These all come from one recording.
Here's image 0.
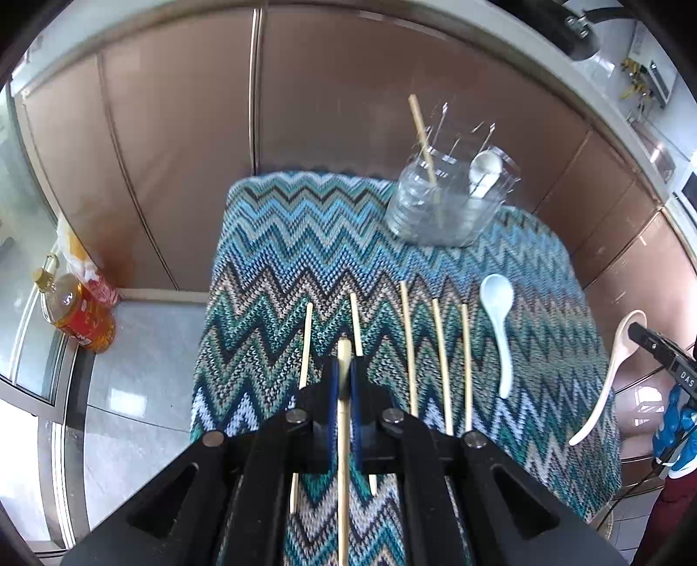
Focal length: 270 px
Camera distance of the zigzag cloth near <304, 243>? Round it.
0.30m
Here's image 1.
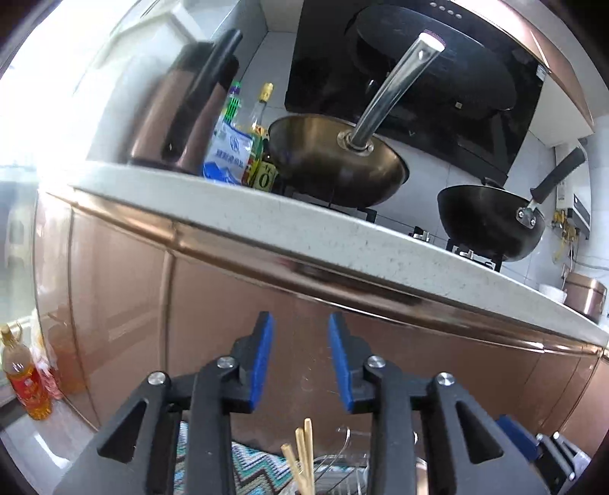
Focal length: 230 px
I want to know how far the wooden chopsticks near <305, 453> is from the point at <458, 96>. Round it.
0.85m
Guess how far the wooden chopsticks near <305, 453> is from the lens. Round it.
0.13m
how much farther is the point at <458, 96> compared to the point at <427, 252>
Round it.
0.26m
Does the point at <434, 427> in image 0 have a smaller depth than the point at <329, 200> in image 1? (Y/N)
Y
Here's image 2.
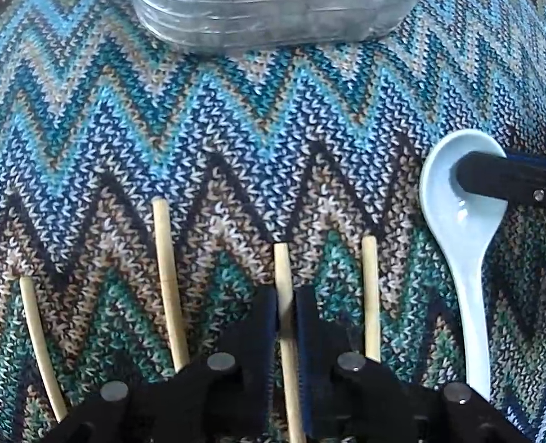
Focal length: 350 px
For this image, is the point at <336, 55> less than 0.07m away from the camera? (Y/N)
N
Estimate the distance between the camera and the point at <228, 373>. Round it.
0.08m
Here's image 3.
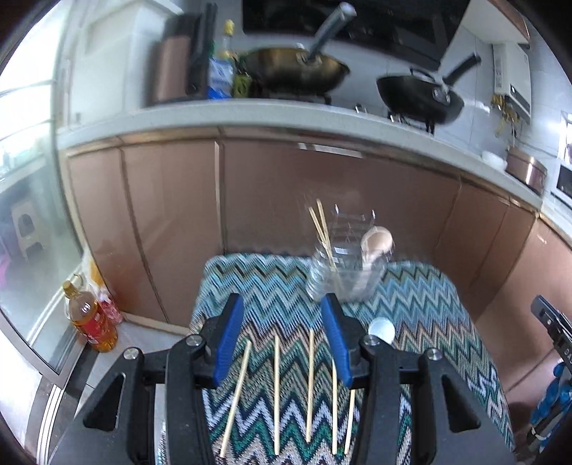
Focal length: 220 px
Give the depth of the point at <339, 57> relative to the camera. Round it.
0.68m
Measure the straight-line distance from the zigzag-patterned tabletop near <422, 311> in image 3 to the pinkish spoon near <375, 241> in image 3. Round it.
0.20m
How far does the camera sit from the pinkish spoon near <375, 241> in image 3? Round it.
0.37m
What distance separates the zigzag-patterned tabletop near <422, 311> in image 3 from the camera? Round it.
0.38m
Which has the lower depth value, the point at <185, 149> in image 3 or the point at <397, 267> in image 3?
The point at <185, 149> in image 3
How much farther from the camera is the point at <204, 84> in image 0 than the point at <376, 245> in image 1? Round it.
0.04m
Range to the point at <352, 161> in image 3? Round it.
0.40m
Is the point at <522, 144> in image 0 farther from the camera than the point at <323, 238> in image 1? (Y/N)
Y
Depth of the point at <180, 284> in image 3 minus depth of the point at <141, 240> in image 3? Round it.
0.08m
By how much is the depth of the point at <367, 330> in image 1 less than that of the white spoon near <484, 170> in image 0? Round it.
0.06m
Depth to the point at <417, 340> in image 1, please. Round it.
0.21m
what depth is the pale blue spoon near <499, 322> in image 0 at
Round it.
0.28m
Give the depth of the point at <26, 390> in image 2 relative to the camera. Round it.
0.10m
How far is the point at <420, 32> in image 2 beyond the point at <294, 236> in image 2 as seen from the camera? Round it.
0.03m
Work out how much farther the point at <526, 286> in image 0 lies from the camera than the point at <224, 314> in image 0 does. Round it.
0.10m
